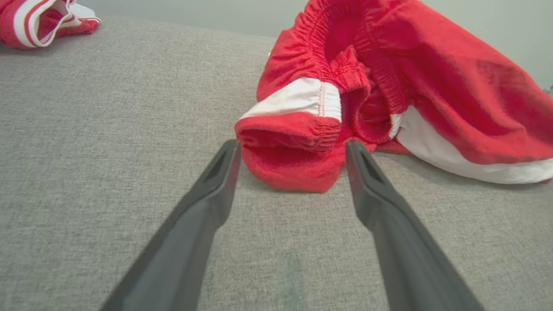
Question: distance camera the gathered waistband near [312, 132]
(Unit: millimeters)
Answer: 153 millimeters.

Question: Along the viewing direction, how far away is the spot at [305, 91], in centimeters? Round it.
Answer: 16 centimeters.

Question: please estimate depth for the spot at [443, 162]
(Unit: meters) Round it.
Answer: 0.21 meters.

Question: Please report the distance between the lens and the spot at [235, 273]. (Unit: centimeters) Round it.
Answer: 14 centimeters.

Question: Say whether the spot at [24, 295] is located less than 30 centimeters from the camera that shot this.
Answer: Yes.

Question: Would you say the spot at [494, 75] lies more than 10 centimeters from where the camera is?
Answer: Yes.

